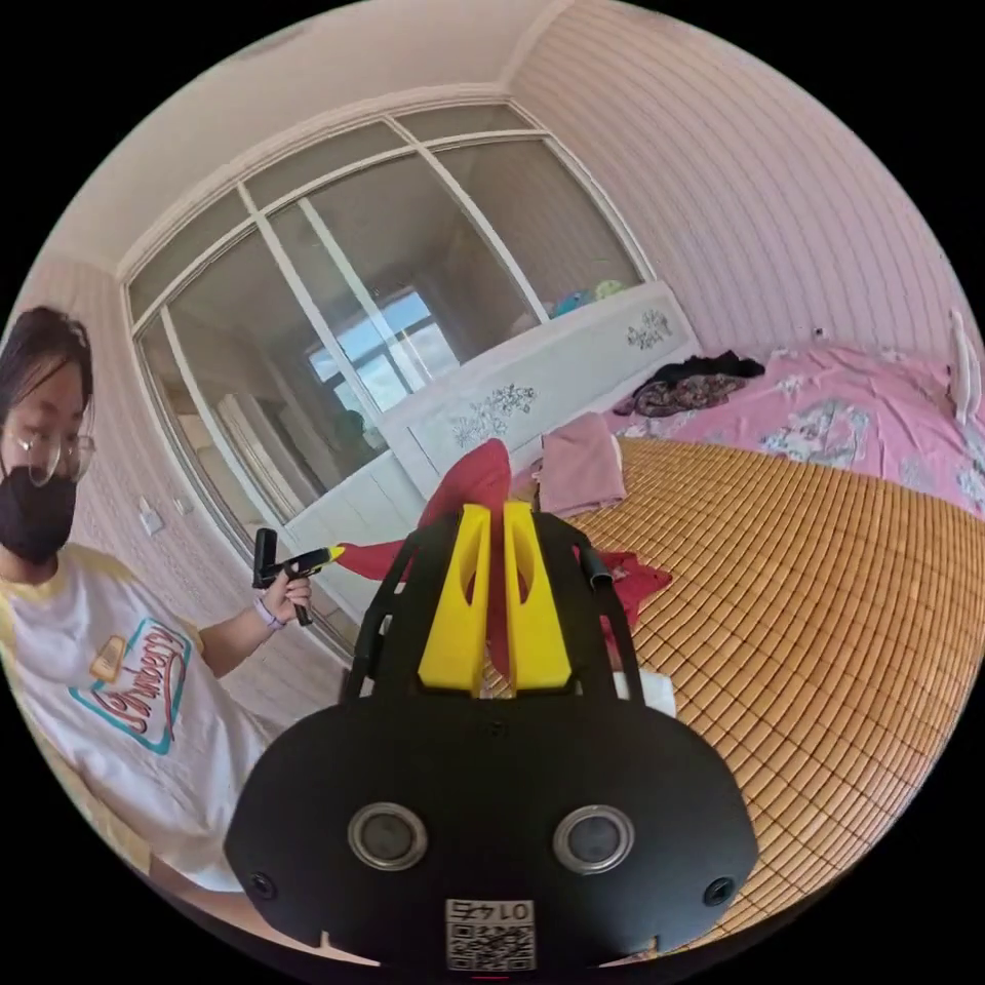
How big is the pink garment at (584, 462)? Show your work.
Physical size ≈ 23.8 cm
Opposite edges: (540, 474), (618, 453)
Size in pixels = √((618 - 540)² + (474 - 453)²) = 81 px
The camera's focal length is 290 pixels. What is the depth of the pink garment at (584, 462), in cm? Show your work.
Distance from the camera = focal length · physical size / size in pixels = 290 · 23.8 / 81 = 85.2 cm
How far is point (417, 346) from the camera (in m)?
1.186
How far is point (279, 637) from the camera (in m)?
1.084
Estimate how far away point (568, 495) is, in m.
0.780
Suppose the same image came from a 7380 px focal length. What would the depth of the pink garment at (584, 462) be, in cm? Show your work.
Distance from the camera = focal length · physical size / size in pixels = 7380 · 23.8 / 81 = 2168.4 cm
